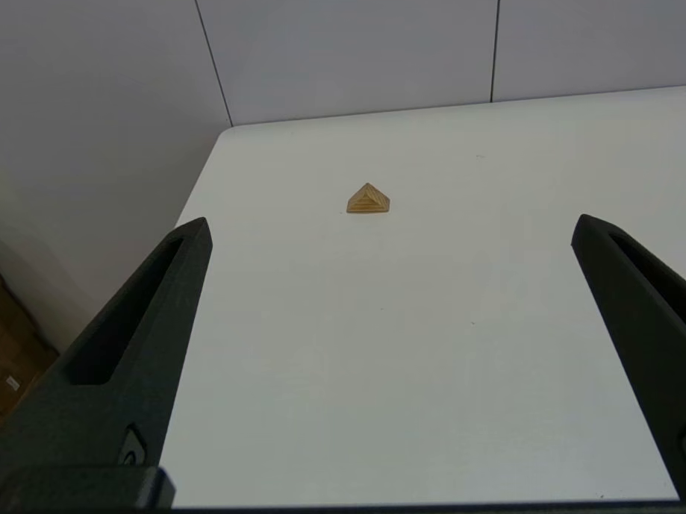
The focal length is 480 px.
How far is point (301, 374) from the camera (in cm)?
38.3
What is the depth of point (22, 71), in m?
0.70
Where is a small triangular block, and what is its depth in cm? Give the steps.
Pixel: (368, 201)
Edges: (350, 198), (388, 198)
Size in pixels = 388 − 350 = 38 px
Actual size ≈ 4.3 cm
Depth = focal length × actual size ÷ size in pixels = 480 × 4.3 ÷ 38 = 54.3 cm
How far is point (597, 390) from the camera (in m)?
0.35
